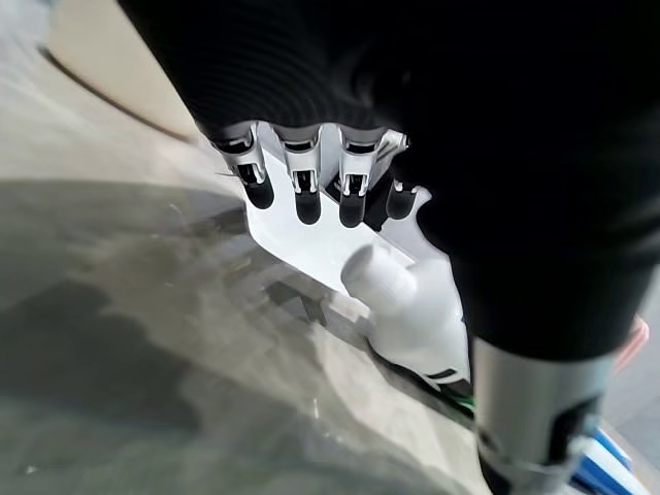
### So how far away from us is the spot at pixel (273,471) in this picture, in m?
0.099 meters

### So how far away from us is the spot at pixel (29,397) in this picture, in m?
0.072 meters

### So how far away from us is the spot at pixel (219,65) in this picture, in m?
0.058 meters

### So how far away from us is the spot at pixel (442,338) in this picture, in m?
0.147 meters

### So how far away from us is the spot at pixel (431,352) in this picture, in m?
0.153 meters

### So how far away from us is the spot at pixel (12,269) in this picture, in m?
0.090 meters

